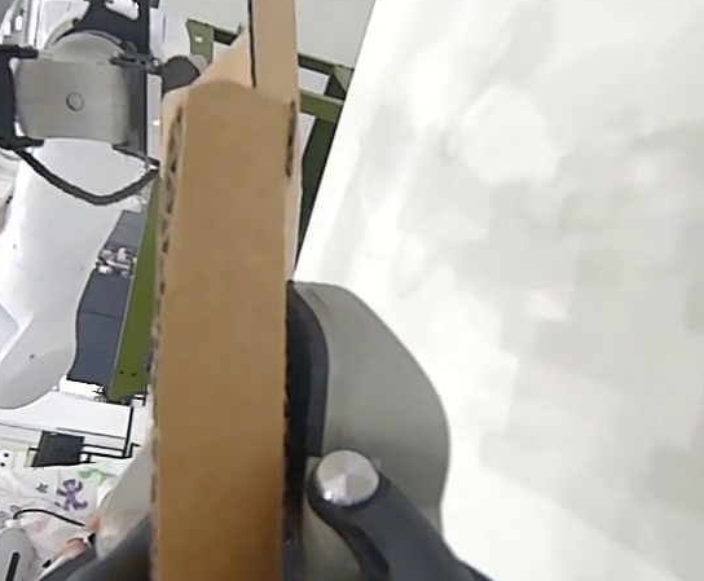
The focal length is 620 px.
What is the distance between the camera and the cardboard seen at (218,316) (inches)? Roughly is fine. roughly 3 in
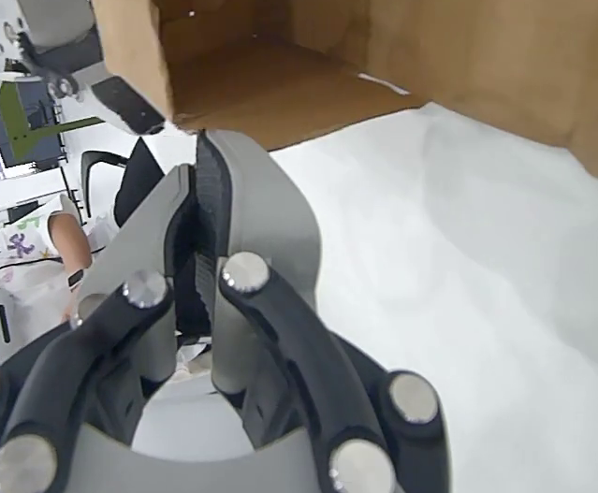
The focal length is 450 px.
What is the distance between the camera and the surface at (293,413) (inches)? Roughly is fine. roughly 3 in
